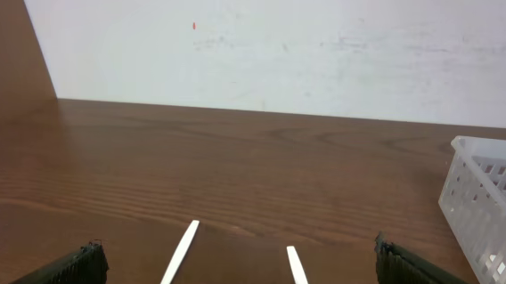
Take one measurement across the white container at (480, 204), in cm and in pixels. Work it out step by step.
Real size ≈ 15.5 cm
Edges: (480, 138), (480, 283)
Size in the image = 283 - 138 = 145 px
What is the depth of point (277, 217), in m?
0.347
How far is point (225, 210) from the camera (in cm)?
35.7
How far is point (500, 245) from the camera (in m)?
0.245
